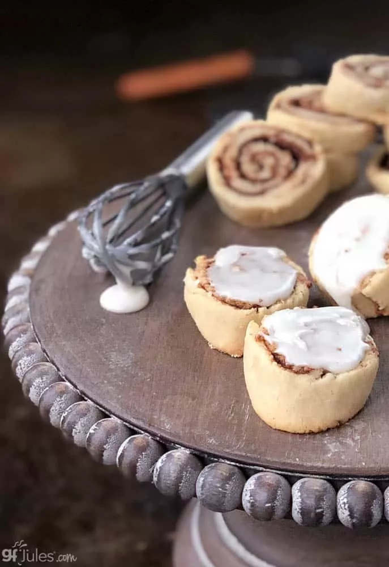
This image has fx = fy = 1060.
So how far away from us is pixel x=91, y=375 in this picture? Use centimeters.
48.3
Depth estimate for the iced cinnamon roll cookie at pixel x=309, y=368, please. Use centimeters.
45.2
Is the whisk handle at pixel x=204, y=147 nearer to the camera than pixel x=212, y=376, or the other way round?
pixel x=212, y=376
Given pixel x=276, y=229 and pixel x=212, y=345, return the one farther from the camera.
pixel x=276, y=229
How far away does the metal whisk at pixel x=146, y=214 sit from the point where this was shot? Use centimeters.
57.7
